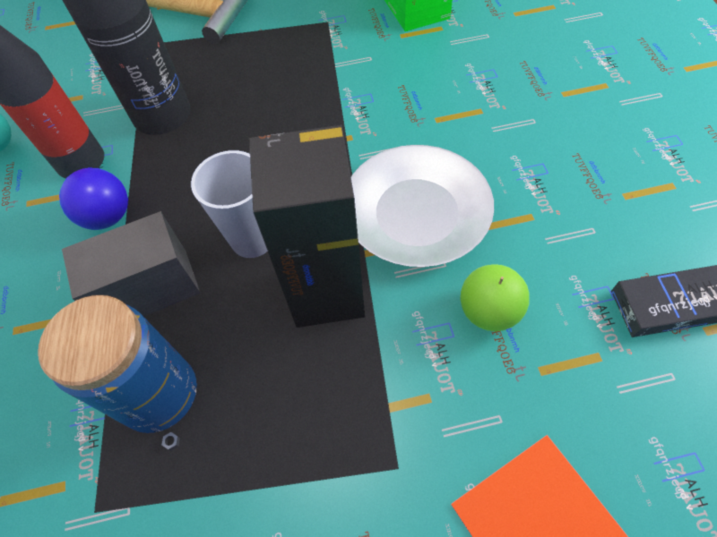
From the camera's point of view, is the plate at (420, 205) more than 130 cm away?
A: Yes
B: No
B
Could you check if the block at (133, 266) is closer to the camera than 27 cm?
A: Yes
B: No
B
Am I right that the point at (297, 404) is closer to the camera than the point at (107, 370), or not?
A: Yes
B: No
B
How far away does the cup at (229, 188) sit from the point where this was shot?
A: 79 cm
B: 37 cm
C: 54 cm
D: 25 cm
C
what's the real distance the block at (133, 266) to the ball at (93, 199)
A: 11 cm
B: 17 cm
A
Which is nearer to the camera, would you say: the point at (390, 2) or the ball at (93, 199)?
A: the point at (390, 2)
B: the ball at (93, 199)
B
Out of the point at (551, 106) and the point at (671, 302), which is closer in?
A: the point at (551, 106)
B: the point at (671, 302)
B
i need the depth for the point at (303, 225)
A: 24 cm
B: 38 cm
C: 59 cm
B
